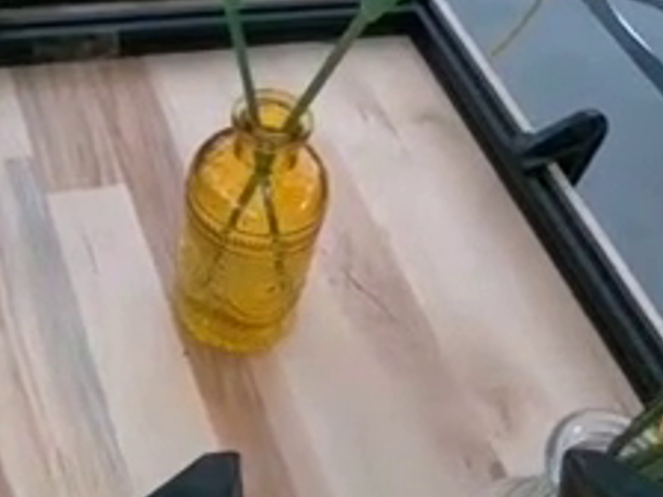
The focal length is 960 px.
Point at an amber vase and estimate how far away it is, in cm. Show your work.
Location: (258, 176)
Edges: (186, 213), (321, 229)
Apparent size = sqrt((321 - 186)^2 + (229 - 213)^2) = 136 px
Real size: about 6.2 cm
Distance = focal length * real size / apparent size = 960 * 6.2 / 136 = 43.8 cm
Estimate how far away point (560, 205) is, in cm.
57.8
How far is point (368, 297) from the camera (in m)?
0.525
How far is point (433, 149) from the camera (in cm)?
61.1
